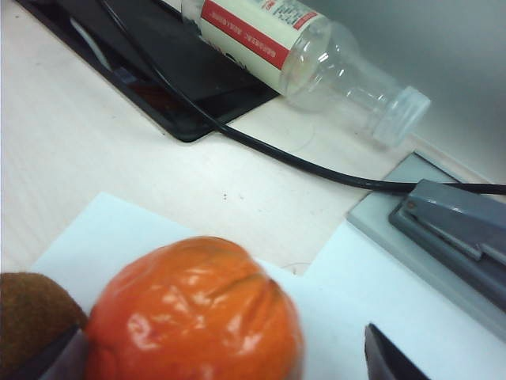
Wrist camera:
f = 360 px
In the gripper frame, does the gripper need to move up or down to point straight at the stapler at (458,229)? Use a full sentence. In the end effector's frame, pointing straight at the stapler at (458,229) requires the gripper to move down.
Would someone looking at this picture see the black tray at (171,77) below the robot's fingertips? No.
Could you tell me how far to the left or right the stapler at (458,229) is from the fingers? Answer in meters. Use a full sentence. Compared with the fingertips, the stapler at (458,229) sits off to the side by 0.118 m right.
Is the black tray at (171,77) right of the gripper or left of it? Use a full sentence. In this image, the black tray at (171,77) sits on the gripper's left.
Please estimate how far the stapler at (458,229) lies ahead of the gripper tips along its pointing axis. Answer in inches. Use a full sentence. The gripper's remaining advance to be level with the stapler at (458,229) is 3.9 in.
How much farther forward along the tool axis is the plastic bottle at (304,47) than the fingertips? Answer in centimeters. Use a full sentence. The along-axis distance from the fingertips to the plastic bottle at (304,47) works out to 20.4 cm.
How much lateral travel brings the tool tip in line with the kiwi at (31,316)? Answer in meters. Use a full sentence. Seen from the wrist camera, the kiwi at (31,316) is offset from the fingertips by 0.067 m left.
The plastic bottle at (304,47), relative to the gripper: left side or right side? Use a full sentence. The plastic bottle at (304,47) lies to the gripper's right.
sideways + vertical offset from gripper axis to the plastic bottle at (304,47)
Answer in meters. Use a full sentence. The sideways and vertical offset from the gripper's axis to the plastic bottle at (304,47) is 0.037 m right and 0.035 m up.
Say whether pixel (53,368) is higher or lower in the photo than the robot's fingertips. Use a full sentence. In the photo, pixel (53,368) appears lower than the robot's fingertips.
